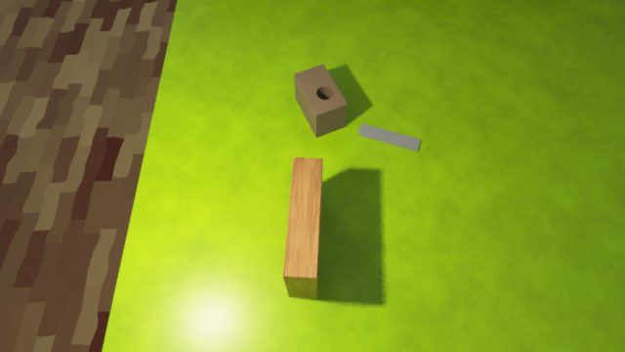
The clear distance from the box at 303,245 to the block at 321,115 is 11.6 centimetres.
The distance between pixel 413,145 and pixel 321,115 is 17.5 centimetres.
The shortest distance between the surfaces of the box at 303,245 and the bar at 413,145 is 14.0 centimetres.
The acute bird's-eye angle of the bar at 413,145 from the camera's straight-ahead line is 70 deg.
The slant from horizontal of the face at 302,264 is 0 deg.
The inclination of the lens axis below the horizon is 62 deg.
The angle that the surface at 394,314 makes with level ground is 0 deg.
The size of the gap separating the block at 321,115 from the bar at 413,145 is 2.7 centimetres.
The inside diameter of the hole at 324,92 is 2.9 centimetres.
